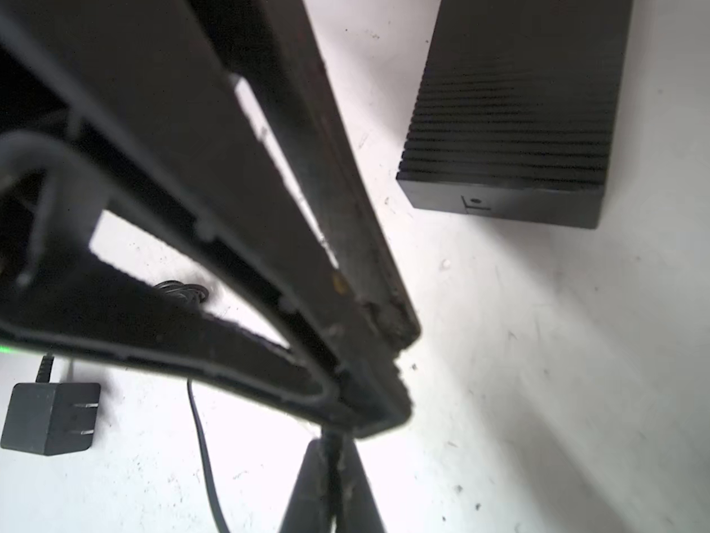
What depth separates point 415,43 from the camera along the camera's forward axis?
18.5 centimetres

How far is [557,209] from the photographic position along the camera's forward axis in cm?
12.9

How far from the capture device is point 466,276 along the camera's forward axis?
0.494 ft

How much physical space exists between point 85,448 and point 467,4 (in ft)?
0.943

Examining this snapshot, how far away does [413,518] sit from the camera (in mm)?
141

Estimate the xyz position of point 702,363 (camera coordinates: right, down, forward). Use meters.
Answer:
(0.100, 0.026, 0.118)

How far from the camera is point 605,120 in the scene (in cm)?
11.7

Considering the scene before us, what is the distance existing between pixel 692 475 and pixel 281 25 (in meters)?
0.149

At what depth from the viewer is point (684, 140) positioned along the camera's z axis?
0.428 ft

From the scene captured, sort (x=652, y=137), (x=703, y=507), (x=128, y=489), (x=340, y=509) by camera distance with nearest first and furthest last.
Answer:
1. (x=340, y=509)
2. (x=703, y=507)
3. (x=652, y=137)
4. (x=128, y=489)

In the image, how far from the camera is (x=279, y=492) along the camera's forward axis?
16.4 cm

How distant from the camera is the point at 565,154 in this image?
0.120 meters

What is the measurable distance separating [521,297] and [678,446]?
0.181 feet

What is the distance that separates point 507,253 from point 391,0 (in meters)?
0.144

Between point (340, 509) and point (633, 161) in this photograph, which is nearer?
point (340, 509)

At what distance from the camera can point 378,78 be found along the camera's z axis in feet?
0.621

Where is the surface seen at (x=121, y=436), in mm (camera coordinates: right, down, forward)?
(-131, 88, 211)

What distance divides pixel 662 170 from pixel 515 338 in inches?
2.82

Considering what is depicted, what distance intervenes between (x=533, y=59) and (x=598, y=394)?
10.5cm

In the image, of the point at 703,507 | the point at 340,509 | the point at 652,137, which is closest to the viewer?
the point at 340,509

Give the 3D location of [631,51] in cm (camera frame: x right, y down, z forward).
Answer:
(10.3, -7.6, 14.3)

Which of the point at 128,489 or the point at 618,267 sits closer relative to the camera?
the point at 618,267

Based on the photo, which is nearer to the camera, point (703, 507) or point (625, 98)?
point (703, 507)
